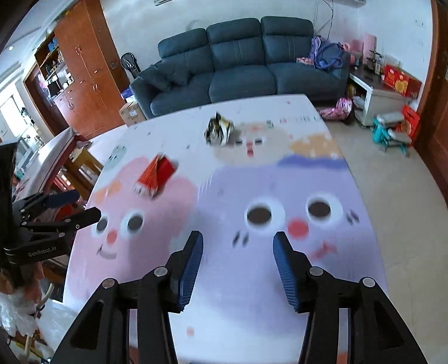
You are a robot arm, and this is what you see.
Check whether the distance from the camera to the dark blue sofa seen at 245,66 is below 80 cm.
no
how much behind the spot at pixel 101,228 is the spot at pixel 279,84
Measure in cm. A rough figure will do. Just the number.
129
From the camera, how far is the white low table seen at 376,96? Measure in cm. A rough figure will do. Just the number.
126
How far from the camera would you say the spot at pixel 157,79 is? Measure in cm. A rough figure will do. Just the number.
185
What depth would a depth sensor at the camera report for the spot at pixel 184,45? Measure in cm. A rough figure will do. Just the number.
196
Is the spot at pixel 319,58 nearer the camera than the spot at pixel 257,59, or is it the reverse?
spot at pixel 319,58
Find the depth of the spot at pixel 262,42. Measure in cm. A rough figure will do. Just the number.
190
